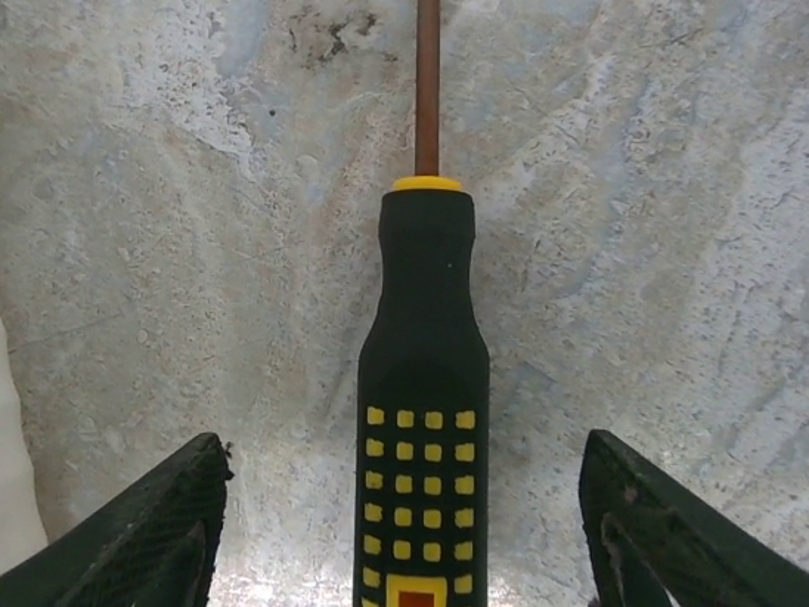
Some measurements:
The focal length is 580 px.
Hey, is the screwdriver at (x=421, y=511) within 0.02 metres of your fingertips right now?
yep
